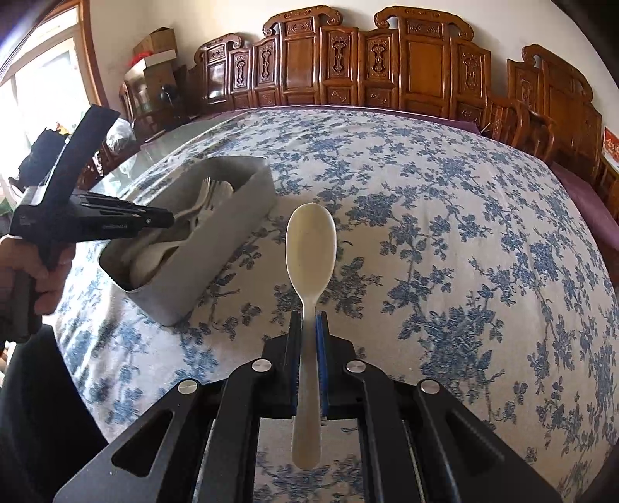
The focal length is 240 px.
<question>Less than 0.09 meters between the lens and the surface at (x=269, y=291)?
1: Yes 2: No</question>
<answer>2</answer>
<question>ok so the surface at (x=438, y=133) and the pale spoon located at (x=310, y=248), which one is further away from the camera in this shot
1: the surface at (x=438, y=133) 2: the pale spoon located at (x=310, y=248)</question>
<answer>1</answer>
<question>Length of the straight line joining the pale spoon located at (x=310, y=248) and the surface at (x=464, y=142)?
1: 0.49 meters 2: 0.77 meters</question>
<answer>1</answer>
<question>Give me the difference in range between the surface at (x=236, y=216) and the surface at (x=188, y=338), the first being farther.
1: 0.03 meters 2: 0.05 meters</question>
<answer>2</answer>
<question>camera to the surface at (x=254, y=346) distance pls
1: 0.28 meters 2: 0.17 meters</question>
<answer>2</answer>
<question>How far does the camera sit from the surface at (x=464, y=142)?
1: 0.40 meters 2: 0.75 meters</question>
<answer>1</answer>
<question>Estimate depth: the surface at (x=390, y=208).
1: 0.26 meters 2: 0.17 meters</question>
<answer>1</answer>
